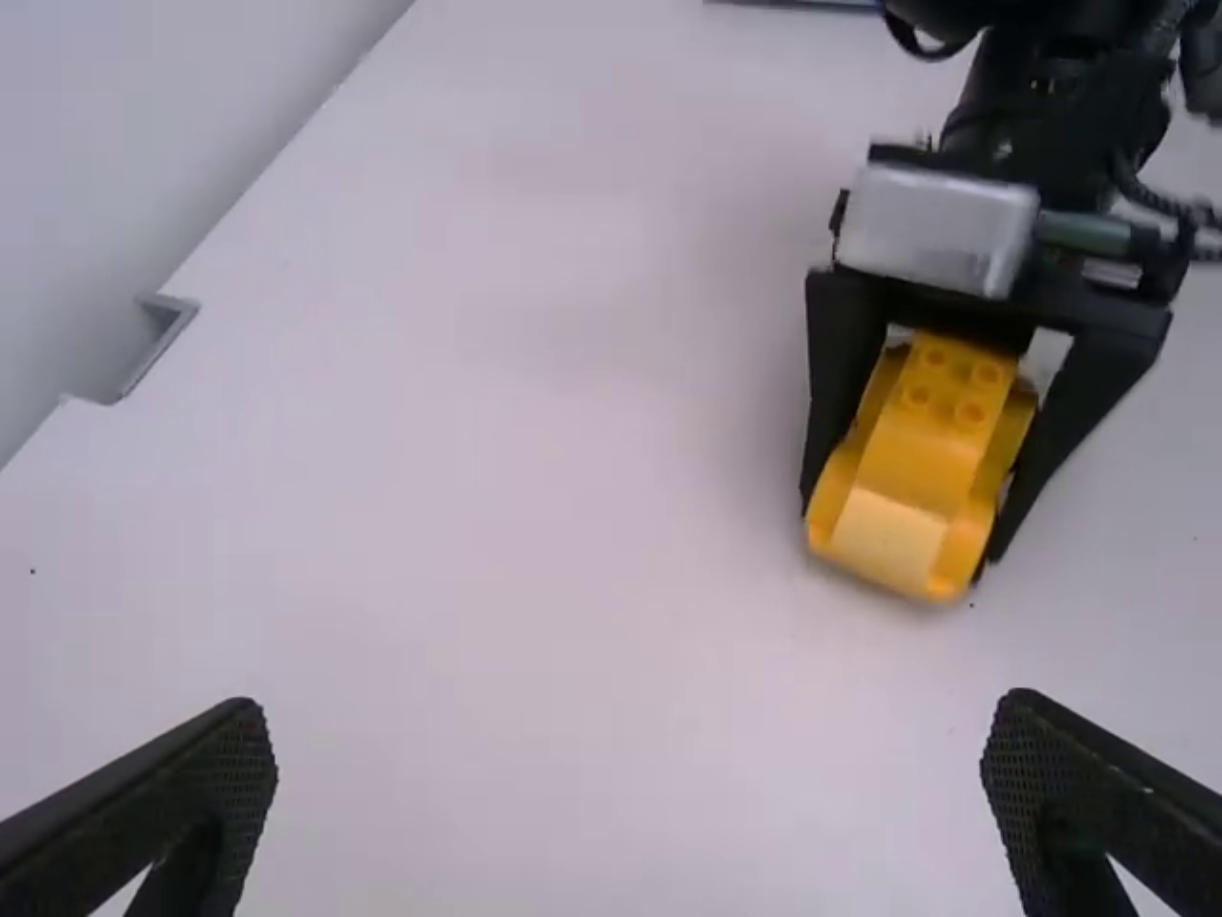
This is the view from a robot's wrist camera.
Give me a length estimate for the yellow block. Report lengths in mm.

81 mm

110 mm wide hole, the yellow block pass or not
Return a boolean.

True

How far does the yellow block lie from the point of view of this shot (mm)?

232 mm

